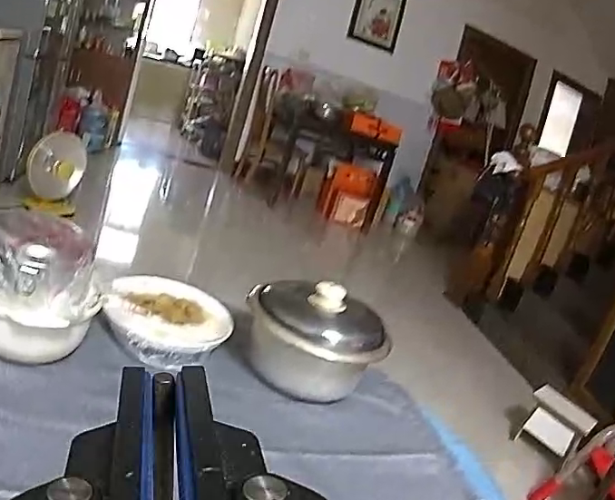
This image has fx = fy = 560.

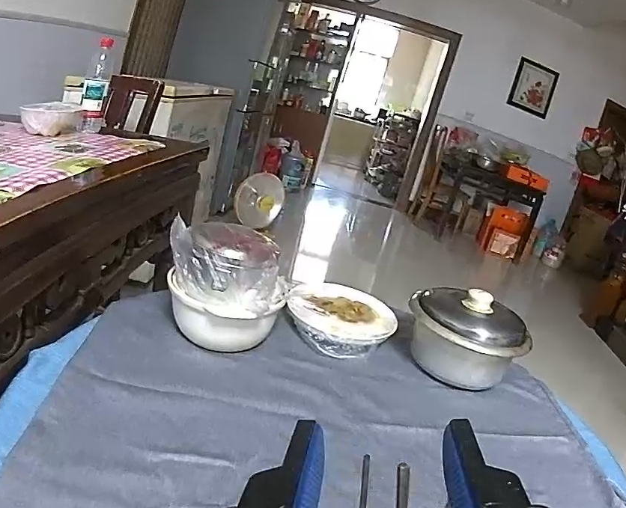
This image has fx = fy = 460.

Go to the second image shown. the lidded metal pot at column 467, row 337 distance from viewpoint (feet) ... 2
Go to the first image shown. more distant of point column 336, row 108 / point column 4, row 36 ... point column 336, row 108
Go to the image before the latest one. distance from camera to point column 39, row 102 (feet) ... 10
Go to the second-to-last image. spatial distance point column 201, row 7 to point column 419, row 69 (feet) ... 7
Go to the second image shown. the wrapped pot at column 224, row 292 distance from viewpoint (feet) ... 2
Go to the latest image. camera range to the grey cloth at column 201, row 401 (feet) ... 2
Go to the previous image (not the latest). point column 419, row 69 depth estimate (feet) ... 17
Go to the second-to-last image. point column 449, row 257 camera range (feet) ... 16
